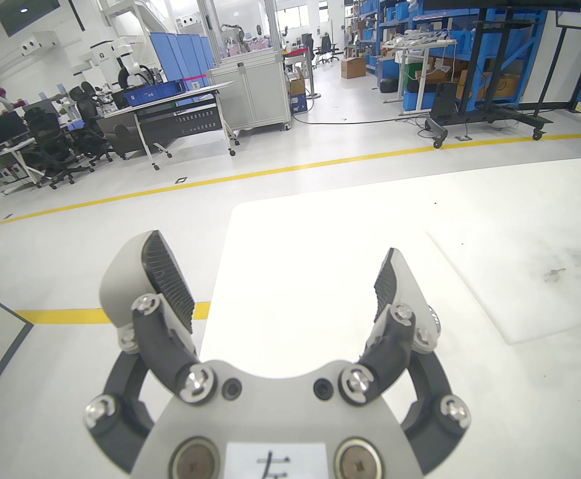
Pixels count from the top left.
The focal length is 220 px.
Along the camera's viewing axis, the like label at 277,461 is 0.046 metres out.
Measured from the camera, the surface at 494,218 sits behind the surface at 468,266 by 0.051 metres.
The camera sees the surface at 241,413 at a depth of 0.054 metres.
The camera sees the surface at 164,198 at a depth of 2.062 metres.
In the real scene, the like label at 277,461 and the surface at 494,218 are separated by 0.487 metres, point to point.
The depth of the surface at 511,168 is 0.445 metres.
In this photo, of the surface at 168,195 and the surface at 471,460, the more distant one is the surface at 168,195.
